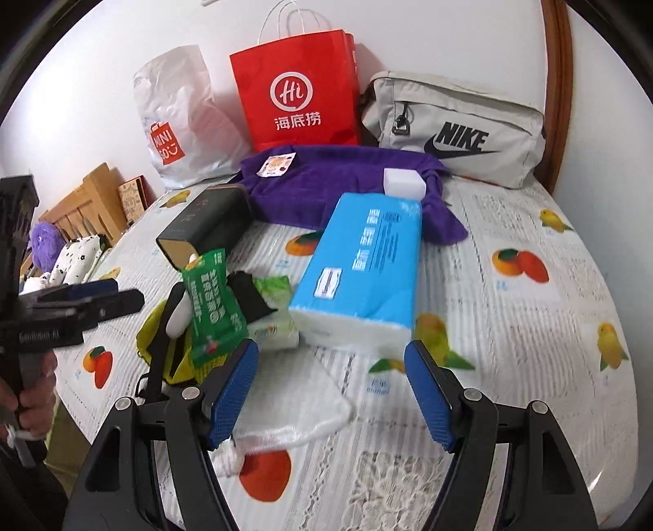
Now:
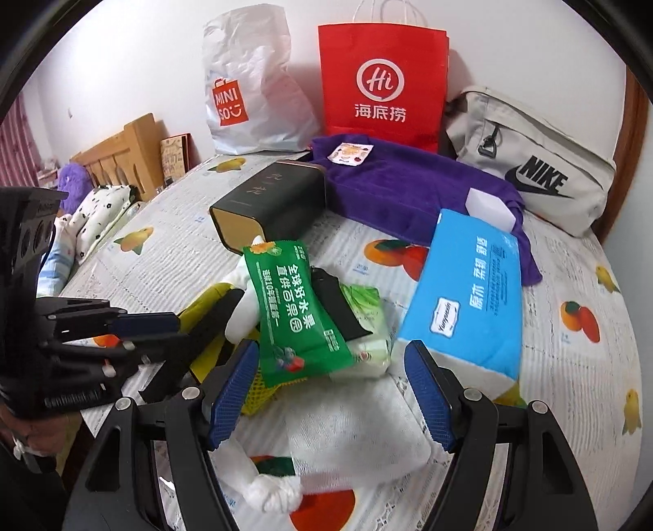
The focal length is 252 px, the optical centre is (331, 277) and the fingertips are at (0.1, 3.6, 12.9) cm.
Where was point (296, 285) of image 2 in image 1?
[214, 286]
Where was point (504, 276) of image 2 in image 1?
[395, 237]
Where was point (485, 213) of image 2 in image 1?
[394, 188]
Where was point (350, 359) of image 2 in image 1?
[256, 332]
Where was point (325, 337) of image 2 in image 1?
[232, 321]
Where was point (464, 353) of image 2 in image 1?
[346, 310]
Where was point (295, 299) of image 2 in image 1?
[214, 297]
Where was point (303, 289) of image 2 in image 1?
[218, 287]
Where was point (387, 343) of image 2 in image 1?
[291, 316]
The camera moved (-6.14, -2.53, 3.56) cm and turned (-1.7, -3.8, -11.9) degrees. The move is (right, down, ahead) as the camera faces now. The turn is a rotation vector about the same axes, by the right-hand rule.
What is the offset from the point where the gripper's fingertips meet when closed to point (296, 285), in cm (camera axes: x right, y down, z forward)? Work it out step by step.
In image 1: (214, 286)
Lens distortion: too large to triangulate
Estimated depth ≈ 18.2 cm
Right of the camera = (x − centre x) × depth ÷ focal length = (296 − 331) × 18.2 ÷ 252 = -2.5 cm
Down from the camera = (y − centre y) × depth ÷ focal length = (285 − 277) × 18.2 ÷ 252 = 0.6 cm
From the fingertips = (right, down, depth) − fingertips = (-2.5, 0.6, 18.2) − (0.1, 3.6, 12.9) = (-2.6, -3.0, 5.3) cm
Between the fingers? no
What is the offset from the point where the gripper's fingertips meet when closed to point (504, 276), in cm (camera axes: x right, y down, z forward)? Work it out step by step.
In image 1: (395, 237)
Lens distortion: too large to triangulate
Estimated depth ≈ 16.1 cm
Right of the camera ≈ 13.3 cm
Down from the camera ≈ -0.1 cm
From the fingertips = (right, down, depth) − fingertips = (13.3, -0.1, 16.1) − (0.1, 3.6, 12.9) = (13.2, -3.7, 3.2) cm
Between the fingers? no
